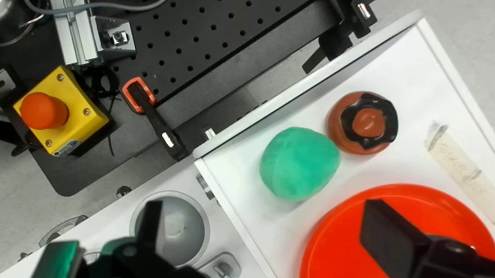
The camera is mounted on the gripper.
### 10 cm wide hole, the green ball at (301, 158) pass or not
Yes.

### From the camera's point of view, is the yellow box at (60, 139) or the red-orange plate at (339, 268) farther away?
The yellow box.

